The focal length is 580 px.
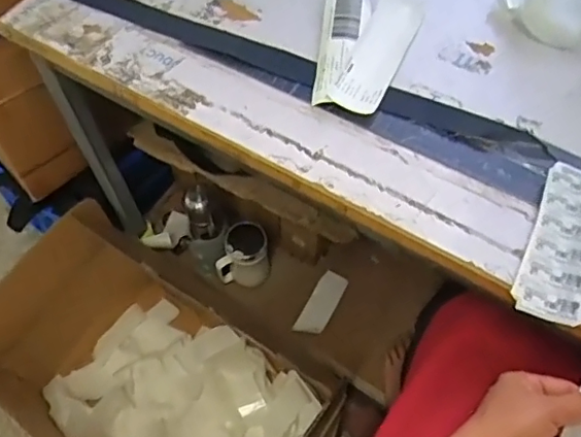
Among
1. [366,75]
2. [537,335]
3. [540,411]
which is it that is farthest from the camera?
[366,75]

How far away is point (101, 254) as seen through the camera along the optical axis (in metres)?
1.00

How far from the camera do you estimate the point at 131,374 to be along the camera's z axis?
3.945ft

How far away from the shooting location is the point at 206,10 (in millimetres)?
718

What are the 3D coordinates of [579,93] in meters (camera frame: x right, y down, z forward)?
(0.312, -0.136, 0.639)

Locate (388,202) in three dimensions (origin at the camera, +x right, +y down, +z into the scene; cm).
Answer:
(9.5, -1.6, 56.9)

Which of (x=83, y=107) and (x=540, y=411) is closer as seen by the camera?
(x=540, y=411)

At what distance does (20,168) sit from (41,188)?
54 mm

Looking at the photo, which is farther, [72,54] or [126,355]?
[126,355]

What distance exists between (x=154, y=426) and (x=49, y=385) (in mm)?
258

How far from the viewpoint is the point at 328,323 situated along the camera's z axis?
3.568 feet

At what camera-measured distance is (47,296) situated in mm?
971

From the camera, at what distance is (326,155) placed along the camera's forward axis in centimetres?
59.9

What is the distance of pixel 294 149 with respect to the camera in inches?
23.78

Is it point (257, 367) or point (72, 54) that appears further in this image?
point (257, 367)

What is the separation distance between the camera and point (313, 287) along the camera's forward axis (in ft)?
3.66

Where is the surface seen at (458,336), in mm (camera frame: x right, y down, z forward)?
(156, 109, 560)

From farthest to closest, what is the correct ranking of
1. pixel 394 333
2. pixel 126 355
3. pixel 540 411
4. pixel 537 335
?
pixel 126 355, pixel 394 333, pixel 537 335, pixel 540 411

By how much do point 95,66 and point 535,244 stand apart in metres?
0.51

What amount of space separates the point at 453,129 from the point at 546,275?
17.4 cm

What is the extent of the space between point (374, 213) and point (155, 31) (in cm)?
36.7

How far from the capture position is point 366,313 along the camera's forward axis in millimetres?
1063

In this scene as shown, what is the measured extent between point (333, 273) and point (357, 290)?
2.28 inches
